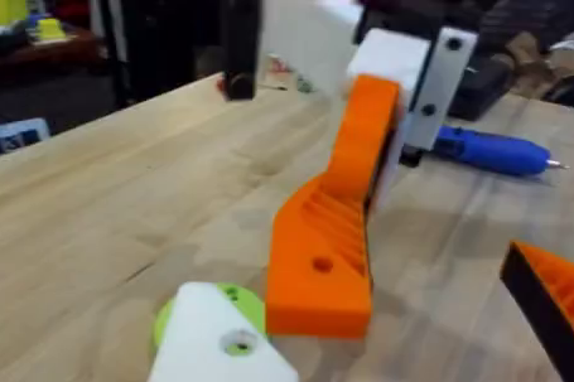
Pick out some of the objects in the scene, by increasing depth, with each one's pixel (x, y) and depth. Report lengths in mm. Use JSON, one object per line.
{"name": "lime green round object", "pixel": [246, 301], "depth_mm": 374}
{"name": "blue electric screwdriver", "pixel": [509, 155], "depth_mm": 585}
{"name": "yellow plastic object", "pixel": [49, 29], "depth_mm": 1450}

